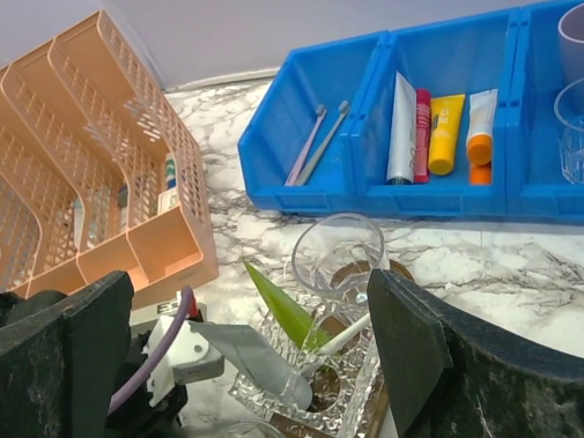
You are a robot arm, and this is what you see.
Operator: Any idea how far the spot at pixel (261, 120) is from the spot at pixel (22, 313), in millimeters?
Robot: 385 millimeters
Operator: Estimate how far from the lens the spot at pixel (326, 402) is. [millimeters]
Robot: 337 millimeters
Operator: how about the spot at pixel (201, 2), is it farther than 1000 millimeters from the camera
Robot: No
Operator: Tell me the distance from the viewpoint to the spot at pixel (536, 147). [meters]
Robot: 0.529 meters
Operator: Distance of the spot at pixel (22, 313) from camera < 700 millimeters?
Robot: Yes
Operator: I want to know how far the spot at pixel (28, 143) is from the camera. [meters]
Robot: 0.723 meters
